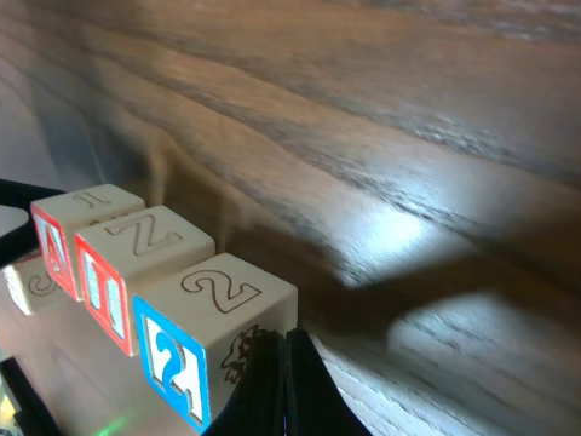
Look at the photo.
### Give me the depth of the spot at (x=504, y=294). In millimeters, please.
67

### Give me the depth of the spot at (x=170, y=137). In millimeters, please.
119

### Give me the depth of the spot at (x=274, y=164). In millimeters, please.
94

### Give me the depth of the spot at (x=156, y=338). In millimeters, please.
92

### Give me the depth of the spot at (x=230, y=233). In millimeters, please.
113

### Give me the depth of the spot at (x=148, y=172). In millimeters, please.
135

